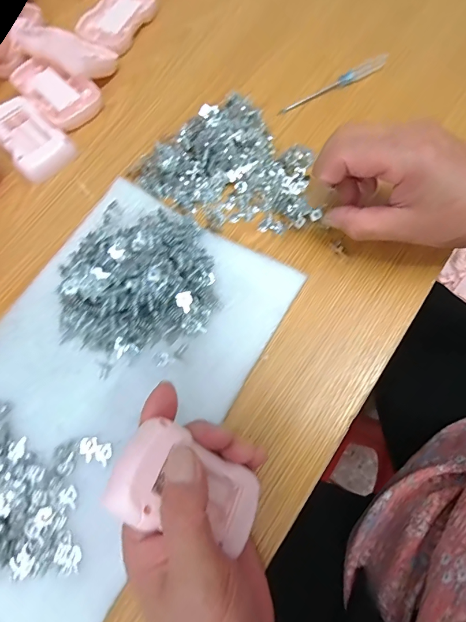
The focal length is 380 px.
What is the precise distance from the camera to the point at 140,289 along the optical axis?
27.2 cm

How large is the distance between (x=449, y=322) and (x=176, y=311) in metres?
0.434

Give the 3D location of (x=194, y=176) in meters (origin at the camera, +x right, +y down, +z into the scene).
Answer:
(-0.033, -0.118, 0.335)

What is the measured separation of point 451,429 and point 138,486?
320 mm

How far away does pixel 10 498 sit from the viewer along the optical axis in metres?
0.256

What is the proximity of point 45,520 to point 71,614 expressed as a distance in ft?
0.188

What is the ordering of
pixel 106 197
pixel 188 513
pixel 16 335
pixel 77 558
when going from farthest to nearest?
pixel 106 197
pixel 16 335
pixel 77 558
pixel 188 513

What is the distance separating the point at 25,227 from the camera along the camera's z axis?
341 millimetres

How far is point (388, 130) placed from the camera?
0.241m

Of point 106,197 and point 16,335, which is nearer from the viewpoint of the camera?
point 16,335

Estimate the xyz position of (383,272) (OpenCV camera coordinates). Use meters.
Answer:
(0.125, -0.032, 0.310)

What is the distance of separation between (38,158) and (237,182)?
0.179 meters

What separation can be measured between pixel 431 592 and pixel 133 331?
266 mm

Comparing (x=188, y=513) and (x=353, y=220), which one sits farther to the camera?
(x=353, y=220)

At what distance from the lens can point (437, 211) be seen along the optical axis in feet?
0.786

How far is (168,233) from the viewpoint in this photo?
0.983ft

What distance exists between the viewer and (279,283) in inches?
11.74

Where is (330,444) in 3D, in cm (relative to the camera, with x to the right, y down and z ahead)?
(7.0, 9.6, 26.9)

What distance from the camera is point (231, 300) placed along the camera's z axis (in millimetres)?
295

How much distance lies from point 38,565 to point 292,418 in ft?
0.624

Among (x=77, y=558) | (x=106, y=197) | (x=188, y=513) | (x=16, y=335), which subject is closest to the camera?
(x=188, y=513)

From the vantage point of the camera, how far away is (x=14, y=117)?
1.178ft

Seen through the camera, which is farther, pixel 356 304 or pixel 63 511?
pixel 356 304
